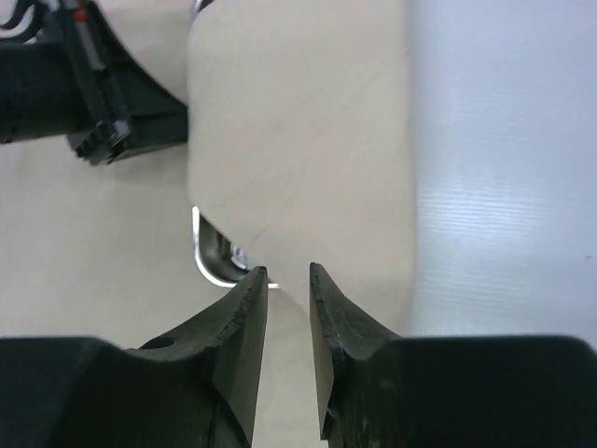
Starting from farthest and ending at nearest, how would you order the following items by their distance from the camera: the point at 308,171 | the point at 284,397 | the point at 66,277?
the point at 66,277 → the point at 284,397 → the point at 308,171

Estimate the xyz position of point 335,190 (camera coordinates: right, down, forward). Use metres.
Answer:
(0.025, -0.025, 0.259)

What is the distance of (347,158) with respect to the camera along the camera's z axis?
0.850 feet

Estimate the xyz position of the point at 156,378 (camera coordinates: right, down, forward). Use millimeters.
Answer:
(-18, 19, 45)

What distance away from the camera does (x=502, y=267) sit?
272 millimetres

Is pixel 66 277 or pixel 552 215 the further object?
pixel 66 277

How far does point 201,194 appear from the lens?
27.9cm

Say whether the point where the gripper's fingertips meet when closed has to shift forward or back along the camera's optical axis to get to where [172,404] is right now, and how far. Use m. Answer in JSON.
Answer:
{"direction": "back", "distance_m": 0.096}

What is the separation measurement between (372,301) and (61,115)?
23.7cm

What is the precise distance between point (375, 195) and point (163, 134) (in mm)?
160

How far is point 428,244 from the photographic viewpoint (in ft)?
0.927

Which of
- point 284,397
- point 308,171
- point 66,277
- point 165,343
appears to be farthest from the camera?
point 66,277

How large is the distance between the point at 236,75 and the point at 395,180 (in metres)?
0.141

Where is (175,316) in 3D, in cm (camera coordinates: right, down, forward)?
(-10.9, 7.9, 32.2)

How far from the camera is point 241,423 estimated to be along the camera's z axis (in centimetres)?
9.3

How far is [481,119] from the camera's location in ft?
0.922

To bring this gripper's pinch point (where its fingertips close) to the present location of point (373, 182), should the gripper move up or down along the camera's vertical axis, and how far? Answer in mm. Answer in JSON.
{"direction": "up", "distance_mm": 50}

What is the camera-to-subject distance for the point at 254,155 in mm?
270

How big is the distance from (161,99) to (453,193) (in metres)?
0.230

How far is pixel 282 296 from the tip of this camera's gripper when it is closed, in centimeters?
16.0

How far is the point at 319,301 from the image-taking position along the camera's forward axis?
0.104 meters

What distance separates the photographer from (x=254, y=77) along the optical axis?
272 mm

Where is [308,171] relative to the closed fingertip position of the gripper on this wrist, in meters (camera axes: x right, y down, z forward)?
(0.011, -0.058, 0.113)

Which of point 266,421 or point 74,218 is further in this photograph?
point 74,218

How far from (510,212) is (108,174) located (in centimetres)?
34.6

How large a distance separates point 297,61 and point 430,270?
185 millimetres

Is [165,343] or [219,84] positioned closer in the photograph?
[165,343]
